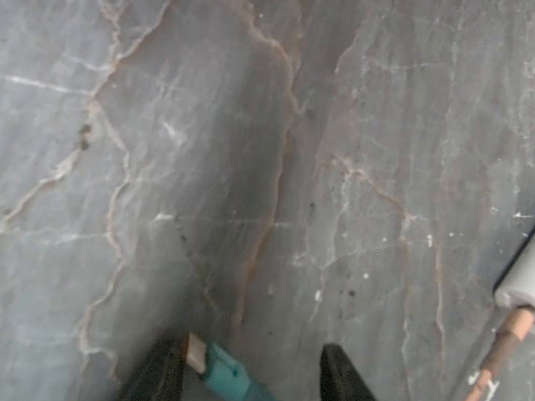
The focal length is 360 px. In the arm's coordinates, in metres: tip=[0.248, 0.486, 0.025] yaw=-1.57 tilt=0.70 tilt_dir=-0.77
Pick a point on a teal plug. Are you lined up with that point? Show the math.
Teal plug: pixel (226, 378)
Going straight down, the gripper lands at: (239, 342)
Offset right in the picture ≈ -0.007 m
Offset up in the picture ≈ -0.006 m
Picture right, in the arm's axes = (cos(yaw), sin(yaw)) = (cos(-1.57), sin(-1.57)) = (0.001, -1.000)
Picture up, in the arm's axes = (-sin(yaw), cos(yaw)) = (1.000, 0.001)
Move = offset right · picture right + offset up · picture up = -0.007 · (0.001, -1.000) + (-0.006) · (1.000, 0.001) = (-0.006, 0.007) m
Goal = tip + move = (0.248, 0.486) + (-0.006, 0.007) = (0.242, 0.493) m
Length of the move = √((-0.006)² + 0.007²) = 0.009 m
Lined up (within 0.02 m)? 0.009 < 0.02, so yes
